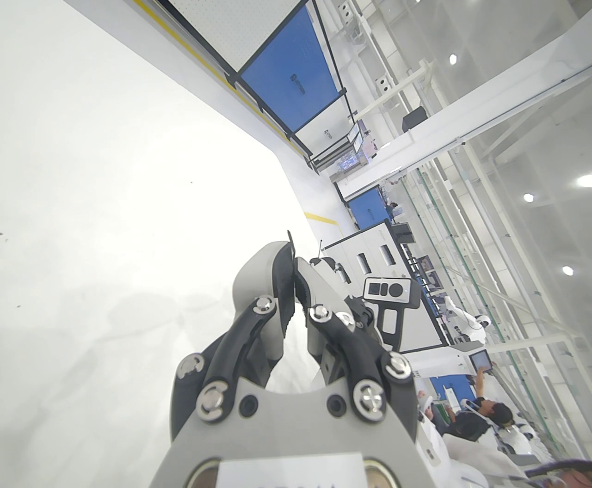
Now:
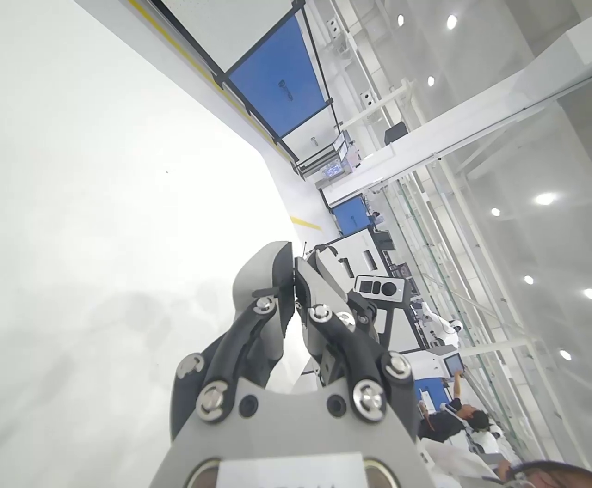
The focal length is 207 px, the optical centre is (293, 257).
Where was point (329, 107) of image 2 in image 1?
[342, 97]
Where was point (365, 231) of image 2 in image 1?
[382, 225]
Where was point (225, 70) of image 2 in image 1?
[237, 69]
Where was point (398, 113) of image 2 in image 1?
[417, 97]
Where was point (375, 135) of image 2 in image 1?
[392, 122]
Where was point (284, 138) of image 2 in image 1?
[297, 133]
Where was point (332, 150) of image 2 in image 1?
[346, 142]
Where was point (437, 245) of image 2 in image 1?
[461, 235]
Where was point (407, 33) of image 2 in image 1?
[425, 10]
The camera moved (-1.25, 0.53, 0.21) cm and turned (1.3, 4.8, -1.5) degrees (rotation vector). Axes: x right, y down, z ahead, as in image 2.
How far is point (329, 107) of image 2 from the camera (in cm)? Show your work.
Match in image 1: (342, 97)
Lens distortion: small
With the camera's turn undone = (342, 97) rotated by (-1.3, -4.8, 1.5) degrees = (327, 108)
Parallax in x = 327 - 329 = -2 px, too small to triangulate
Estimated depth ≈ 274.7 cm
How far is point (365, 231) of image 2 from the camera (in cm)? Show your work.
Match in image 1: (382, 225)
Lens distortion: small
With the camera's turn undone = (382, 225) rotated by (-1.3, -4.8, 1.5) degrees = (363, 233)
Parallax in x = 363 - 365 = -2 px, too small to triangulate
Estimated depth ≈ 109.2 cm
